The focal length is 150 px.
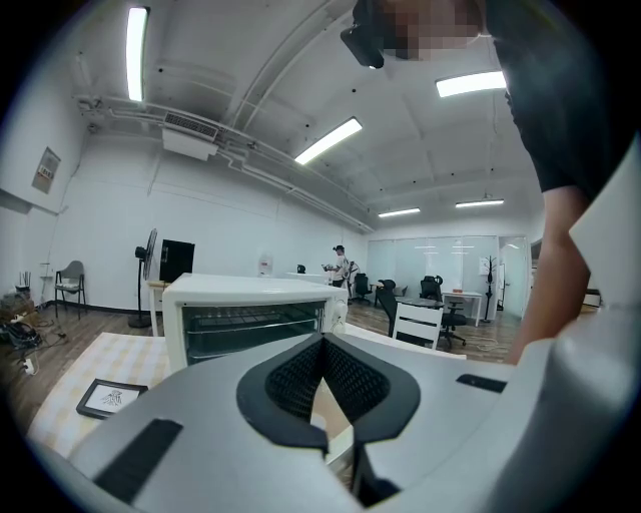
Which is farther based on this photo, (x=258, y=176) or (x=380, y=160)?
(x=380, y=160)

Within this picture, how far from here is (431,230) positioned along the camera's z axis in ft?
14.311

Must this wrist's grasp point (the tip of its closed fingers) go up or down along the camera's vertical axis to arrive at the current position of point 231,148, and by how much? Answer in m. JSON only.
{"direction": "up", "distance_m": 1.964}

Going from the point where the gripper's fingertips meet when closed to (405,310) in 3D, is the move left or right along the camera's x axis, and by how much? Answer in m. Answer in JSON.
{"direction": "right", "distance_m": 0.692}

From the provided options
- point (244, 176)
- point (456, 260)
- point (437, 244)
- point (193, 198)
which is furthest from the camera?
point (437, 244)

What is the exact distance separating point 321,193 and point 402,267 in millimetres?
3622

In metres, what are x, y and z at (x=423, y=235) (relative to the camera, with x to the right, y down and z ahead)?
(3.484, -0.781, 4.534)

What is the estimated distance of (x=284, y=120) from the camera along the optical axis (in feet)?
6.957

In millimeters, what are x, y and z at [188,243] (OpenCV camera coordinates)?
(-1558, -178, 1460)

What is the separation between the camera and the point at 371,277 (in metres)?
5.648

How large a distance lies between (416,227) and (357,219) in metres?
2.156

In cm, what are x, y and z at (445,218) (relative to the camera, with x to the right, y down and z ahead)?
(410.0, -131.8, 406.7)

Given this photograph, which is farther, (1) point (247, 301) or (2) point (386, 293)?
(2) point (386, 293)

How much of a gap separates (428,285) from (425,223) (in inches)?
83.99

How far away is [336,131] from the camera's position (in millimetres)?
1601

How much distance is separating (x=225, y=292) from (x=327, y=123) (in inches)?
126.52

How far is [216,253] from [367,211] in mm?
5143

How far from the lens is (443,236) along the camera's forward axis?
405.5 cm

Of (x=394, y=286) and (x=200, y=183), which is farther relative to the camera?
(x=200, y=183)

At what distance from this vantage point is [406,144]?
8.137 ft

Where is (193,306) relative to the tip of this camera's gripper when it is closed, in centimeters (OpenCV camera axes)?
(-20.4, 2.0, 7.9)

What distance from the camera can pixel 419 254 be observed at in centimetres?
454.2

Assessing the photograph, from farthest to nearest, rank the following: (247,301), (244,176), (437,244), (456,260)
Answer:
1. (437,244)
2. (456,260)
3. (244,176)
4. (247,301)

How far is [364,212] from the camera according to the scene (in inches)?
221.87

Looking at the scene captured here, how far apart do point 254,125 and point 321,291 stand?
3385 mm

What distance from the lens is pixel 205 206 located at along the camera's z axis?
2374 mm

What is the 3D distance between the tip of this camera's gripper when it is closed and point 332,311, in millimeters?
300
